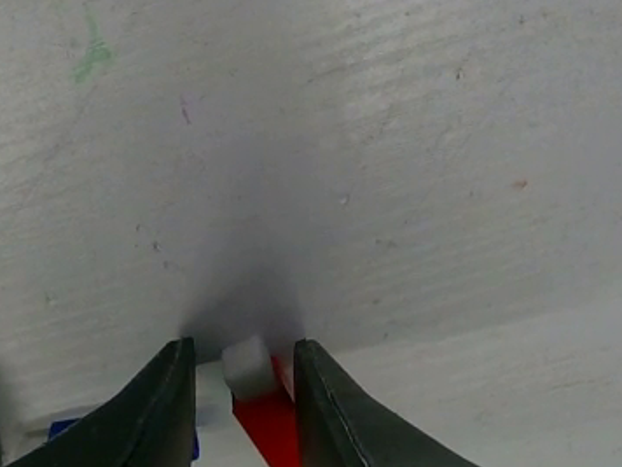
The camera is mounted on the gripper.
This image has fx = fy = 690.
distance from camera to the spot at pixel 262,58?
12.1 centimetres.
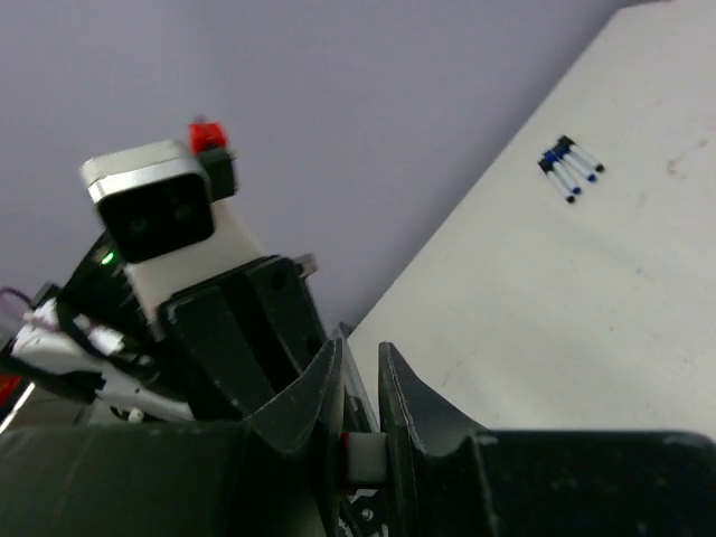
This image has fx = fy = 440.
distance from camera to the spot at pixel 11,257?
65.4 centimetres.
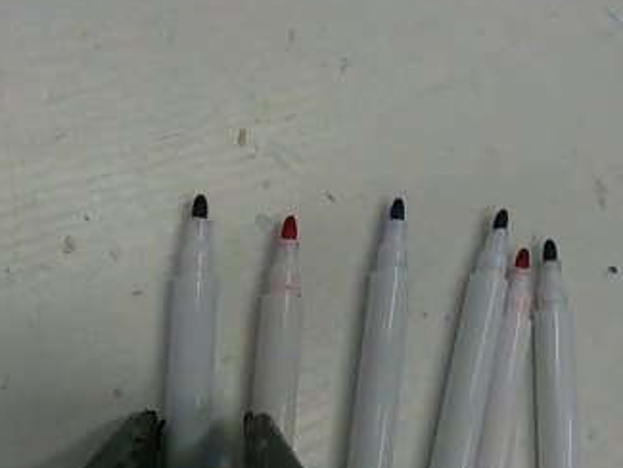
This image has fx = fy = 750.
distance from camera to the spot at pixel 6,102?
14.4 centimetres.
